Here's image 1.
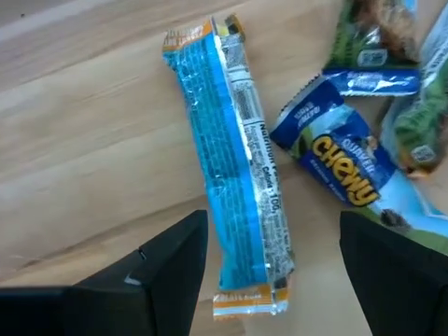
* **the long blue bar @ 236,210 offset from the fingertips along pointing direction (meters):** 0.017
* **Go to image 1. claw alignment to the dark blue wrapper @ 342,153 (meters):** right: 0.028; up: 0.020
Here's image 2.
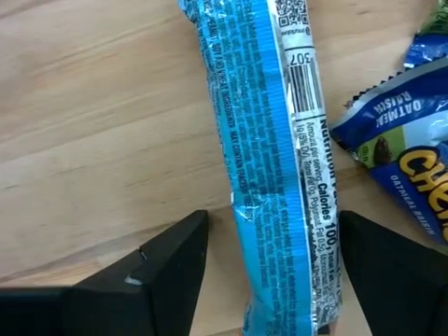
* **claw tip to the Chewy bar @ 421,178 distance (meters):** 0.050
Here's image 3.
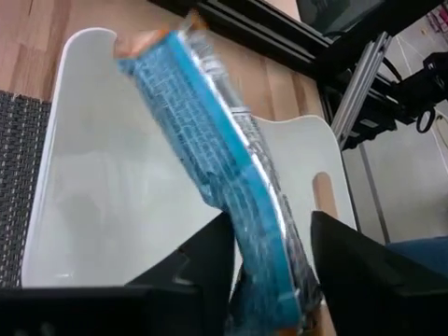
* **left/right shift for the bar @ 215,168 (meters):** left: 0.019
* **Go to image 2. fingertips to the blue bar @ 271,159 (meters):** 0.032
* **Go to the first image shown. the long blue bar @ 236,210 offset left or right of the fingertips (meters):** left: 0.014
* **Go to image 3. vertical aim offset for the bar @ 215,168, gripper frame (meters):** up: 0.026
